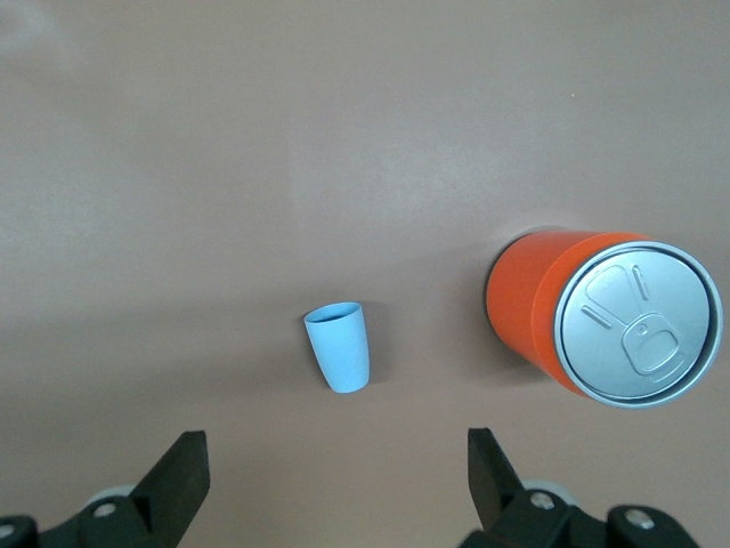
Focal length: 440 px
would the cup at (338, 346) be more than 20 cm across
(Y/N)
N
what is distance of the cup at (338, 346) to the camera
Around 0.562 m
